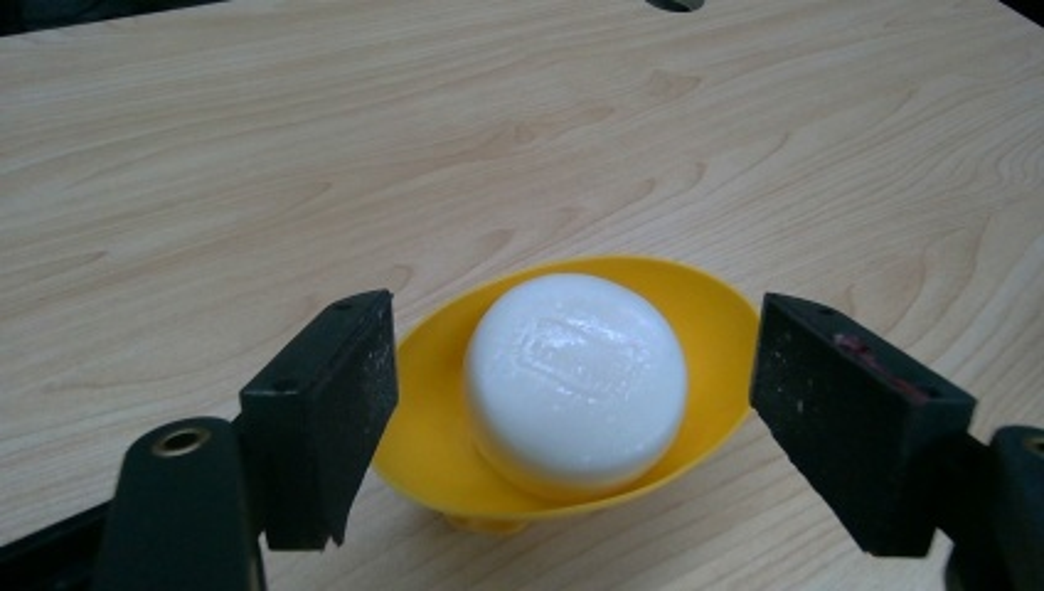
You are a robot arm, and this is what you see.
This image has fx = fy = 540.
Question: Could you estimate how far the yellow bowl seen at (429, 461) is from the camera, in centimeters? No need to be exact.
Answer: 16 centimeters.

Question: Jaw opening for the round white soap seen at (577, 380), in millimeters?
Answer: 61 millimeters.

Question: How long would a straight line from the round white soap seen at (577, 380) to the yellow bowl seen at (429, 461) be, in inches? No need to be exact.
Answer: 2 inches.

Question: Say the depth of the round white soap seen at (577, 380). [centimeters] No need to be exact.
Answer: 15 centimeters.

